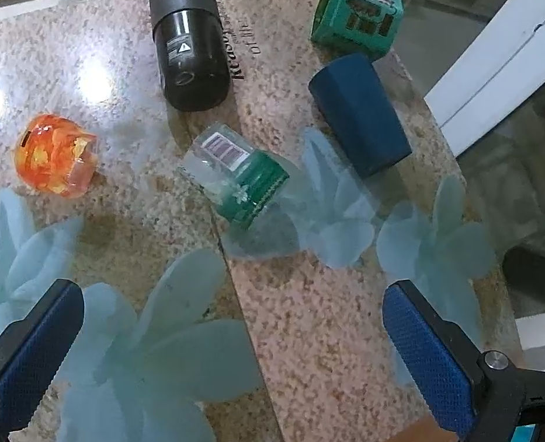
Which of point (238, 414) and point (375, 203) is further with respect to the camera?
point (375, 203)

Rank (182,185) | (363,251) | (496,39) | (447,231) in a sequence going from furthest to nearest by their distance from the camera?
(496,39) → (447,231) → (363,251) → (182,185)

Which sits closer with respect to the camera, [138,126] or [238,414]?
[238,414]

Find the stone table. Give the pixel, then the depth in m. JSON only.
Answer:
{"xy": [153, 353], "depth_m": 0.275}

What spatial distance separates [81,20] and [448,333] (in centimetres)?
48.5

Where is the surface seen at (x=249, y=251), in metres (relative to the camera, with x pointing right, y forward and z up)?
(-0.020, 0.326, -0.027)

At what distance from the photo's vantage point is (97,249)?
28.7 centimetres

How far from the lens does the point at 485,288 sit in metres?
0.389

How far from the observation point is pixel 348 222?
0.363 metres

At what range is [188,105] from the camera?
0.331 m

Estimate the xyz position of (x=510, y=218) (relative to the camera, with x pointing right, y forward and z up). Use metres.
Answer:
(0.856, 1.081, -0.016)

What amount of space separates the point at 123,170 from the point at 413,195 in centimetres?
31.9

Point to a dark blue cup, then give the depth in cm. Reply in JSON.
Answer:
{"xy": [359, 115], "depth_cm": 34.3}

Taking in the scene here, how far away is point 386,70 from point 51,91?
1.427ft

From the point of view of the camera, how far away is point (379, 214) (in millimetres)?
377

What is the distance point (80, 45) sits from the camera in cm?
34.4

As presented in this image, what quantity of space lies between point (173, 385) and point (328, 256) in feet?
0.609

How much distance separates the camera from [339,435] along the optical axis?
292 millimetres

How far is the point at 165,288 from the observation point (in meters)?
0.295
